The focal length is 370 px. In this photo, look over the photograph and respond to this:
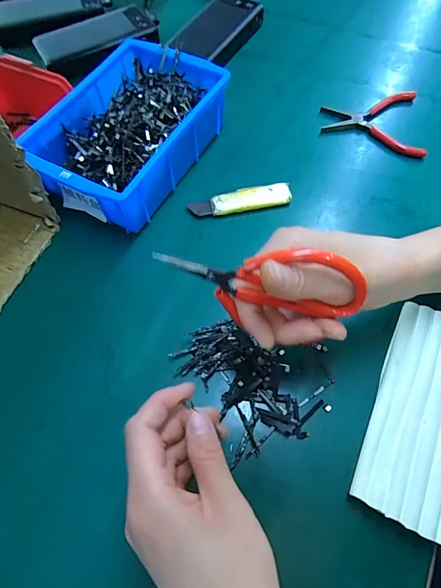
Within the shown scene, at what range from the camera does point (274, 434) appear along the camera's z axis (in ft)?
0.94

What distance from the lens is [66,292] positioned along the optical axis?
1.158 ft

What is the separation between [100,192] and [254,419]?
230mm

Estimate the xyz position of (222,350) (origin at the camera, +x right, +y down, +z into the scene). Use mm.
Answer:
(2, 48, 314)

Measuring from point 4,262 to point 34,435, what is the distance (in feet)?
0.56

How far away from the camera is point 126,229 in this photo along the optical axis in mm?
371

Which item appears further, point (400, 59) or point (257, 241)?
point (400, 59)

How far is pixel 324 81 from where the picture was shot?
18.87 inches

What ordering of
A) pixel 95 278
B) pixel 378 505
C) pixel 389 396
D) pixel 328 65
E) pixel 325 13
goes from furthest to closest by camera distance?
pixel 325 13 > pixel 328 65 > pixel 95 278 > pixel 389 396 > pixel 378 505

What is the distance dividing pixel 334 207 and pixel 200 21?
372mm

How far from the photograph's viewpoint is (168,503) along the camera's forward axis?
0.19 metres

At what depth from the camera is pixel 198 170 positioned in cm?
41.5

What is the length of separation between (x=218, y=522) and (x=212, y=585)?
2.5 cm

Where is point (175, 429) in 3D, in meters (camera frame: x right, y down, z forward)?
(-0.029, 0.086, 0.234)

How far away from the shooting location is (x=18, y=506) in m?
0.28

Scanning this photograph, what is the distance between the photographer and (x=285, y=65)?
49.3 cm

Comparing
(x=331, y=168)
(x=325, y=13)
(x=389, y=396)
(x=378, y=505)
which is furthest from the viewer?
(x=325, y=13)

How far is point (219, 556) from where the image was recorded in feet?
0.57

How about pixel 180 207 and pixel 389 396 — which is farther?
pixel 180 207

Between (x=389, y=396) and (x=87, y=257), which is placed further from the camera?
(x=87, y=257)

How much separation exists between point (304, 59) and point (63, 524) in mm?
575

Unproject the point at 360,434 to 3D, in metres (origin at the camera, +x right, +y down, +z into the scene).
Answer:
(0.108, 0.109, 0.286)

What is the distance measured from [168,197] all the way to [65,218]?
4.29 inches
